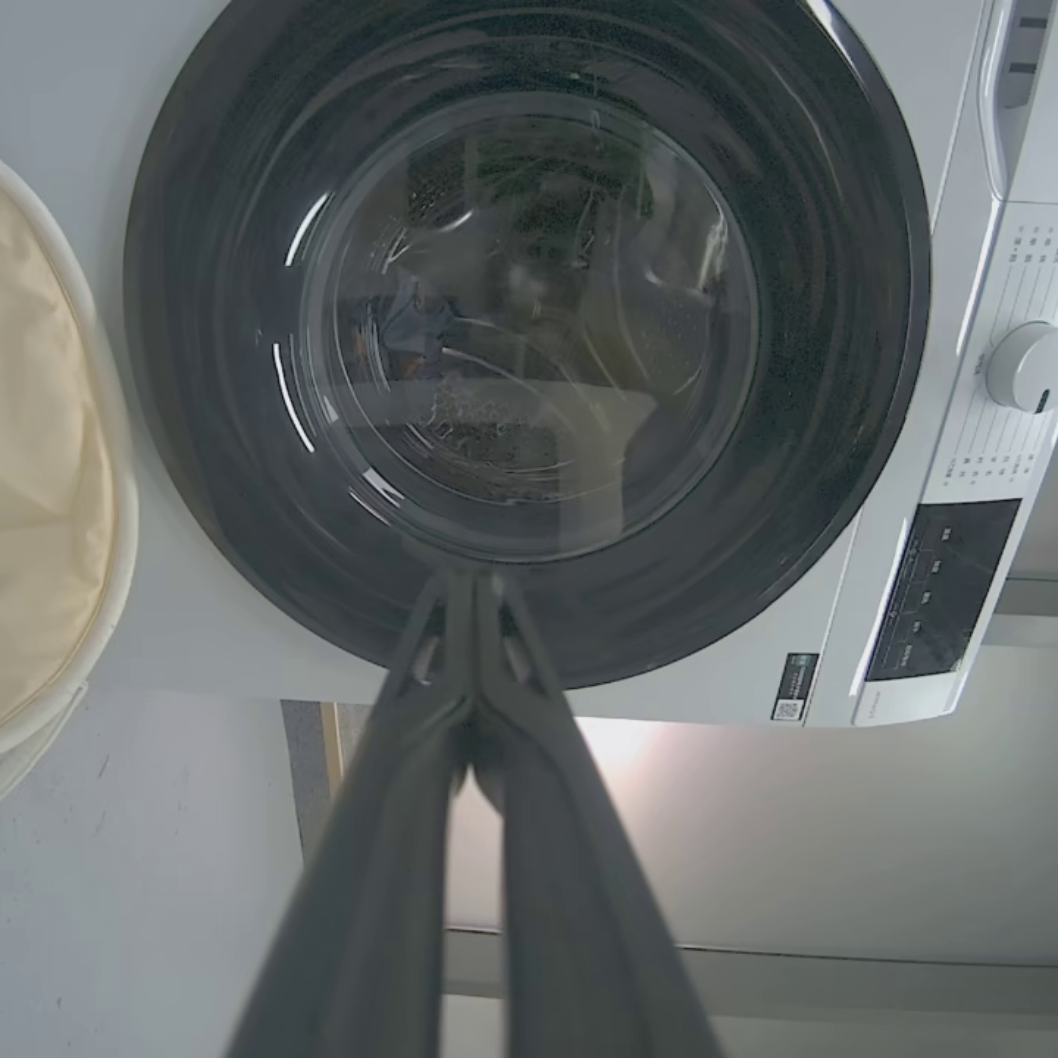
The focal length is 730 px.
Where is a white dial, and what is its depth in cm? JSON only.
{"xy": [1032, 365], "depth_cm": 41.8}
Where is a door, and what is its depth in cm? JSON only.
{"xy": [216, 369], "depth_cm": 46.4}
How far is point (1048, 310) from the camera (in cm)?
41.5
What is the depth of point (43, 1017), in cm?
76.7
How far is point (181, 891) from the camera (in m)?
1.074
